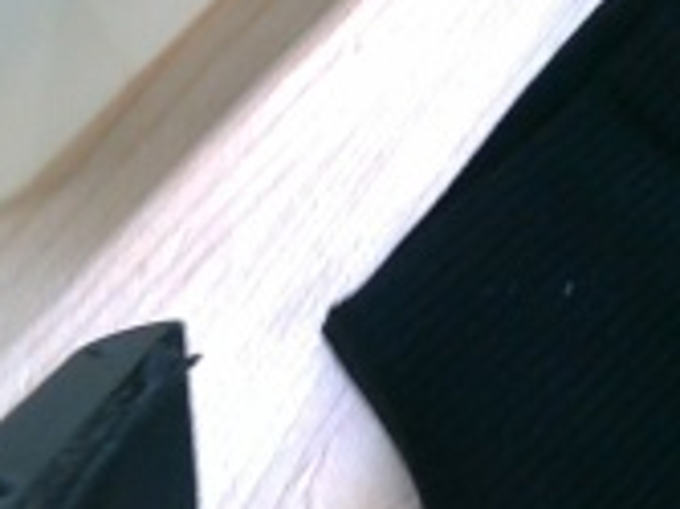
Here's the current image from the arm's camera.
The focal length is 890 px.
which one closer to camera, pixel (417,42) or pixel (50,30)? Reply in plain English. Should be pixel (50,30).
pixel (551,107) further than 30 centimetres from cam No.
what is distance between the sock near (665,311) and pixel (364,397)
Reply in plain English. My estimate is 6.6 centimetres.
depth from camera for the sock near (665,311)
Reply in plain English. Depth: 18.1 centimetres.
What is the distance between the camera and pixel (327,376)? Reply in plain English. Estimated at 19.0 centimetres.
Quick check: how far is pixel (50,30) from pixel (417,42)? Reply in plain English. Estimated: 8.1 centimetres.
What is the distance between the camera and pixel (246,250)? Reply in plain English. Roughly 19.8 centimetres from the viewpoint.
